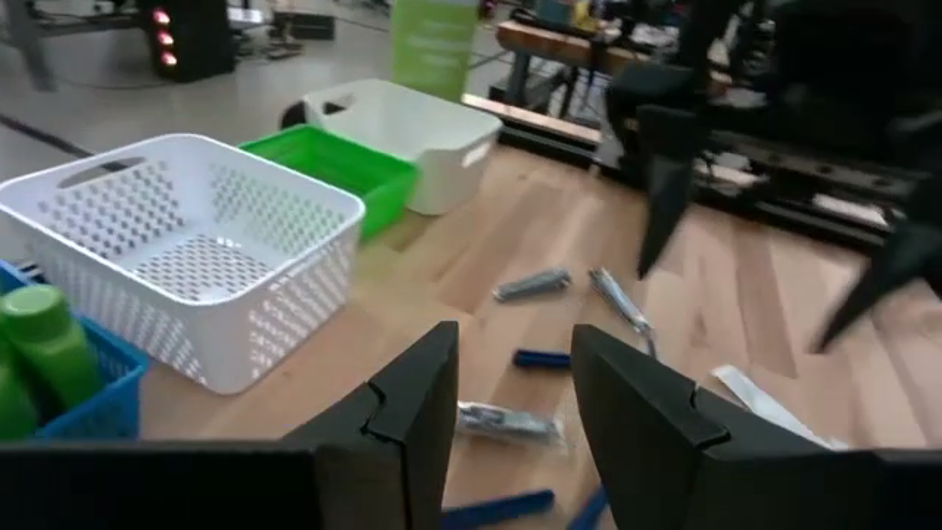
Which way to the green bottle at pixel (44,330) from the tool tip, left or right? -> left
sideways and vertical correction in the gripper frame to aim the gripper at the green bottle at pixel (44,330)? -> 7.9 inches to the left, 1.6 inches down
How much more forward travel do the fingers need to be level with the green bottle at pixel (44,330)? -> about 3.5 inches
